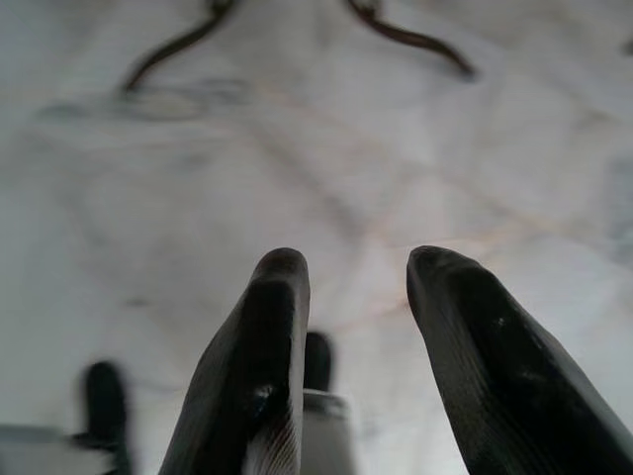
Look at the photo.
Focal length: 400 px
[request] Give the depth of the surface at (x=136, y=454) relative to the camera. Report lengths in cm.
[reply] 59.3 cm
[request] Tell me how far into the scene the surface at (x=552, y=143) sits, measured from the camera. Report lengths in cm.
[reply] 76.6 cm
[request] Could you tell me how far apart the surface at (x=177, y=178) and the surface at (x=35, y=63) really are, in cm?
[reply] 39.9 cm
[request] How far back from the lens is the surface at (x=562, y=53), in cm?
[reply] 79.7 cm
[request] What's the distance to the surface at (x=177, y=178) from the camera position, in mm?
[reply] 767 mm
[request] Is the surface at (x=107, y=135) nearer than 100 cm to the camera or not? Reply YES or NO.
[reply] YES
